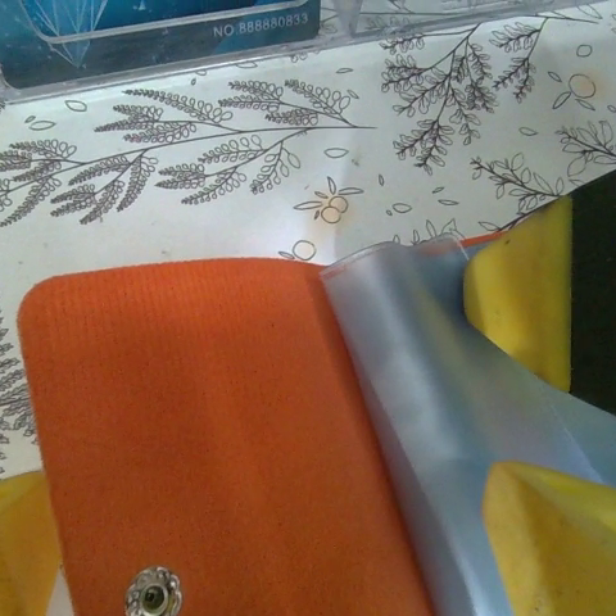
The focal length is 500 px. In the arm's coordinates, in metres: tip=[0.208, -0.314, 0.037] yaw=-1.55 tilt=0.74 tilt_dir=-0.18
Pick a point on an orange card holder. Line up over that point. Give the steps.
Orange card holder: at (199, 425)
Where the gripper would land: (268, 488)
Gap right in the picture ~ -0.015 m
Gap up in the picture ~ 0.012 m
Picture right, in the arm's axes = (cos(yaw), sin(yaw)) = (cos(-1.55), sin(-1.55)) = (0.021, -1.000)
Picture up, in the arm's axes = (-sin(yaw), cos(yaw)) = (1.000, 0.021)
Move = gap right * picture right + gap up * picture up = -0.015 * (0.021, -1.000) + 0.012 * (1.000, 0.021) = (0.012, 0.015) m
Goal = tip + move = (0.208, -0.314) + (0.012, 0.015) = (0.220, -0.299) m
Distance to move = sqrt(0.012**2 + 0.015**2) = 0.019 m
Lined up already (within 0.02 m)? 0.019 < 0.02, so yes
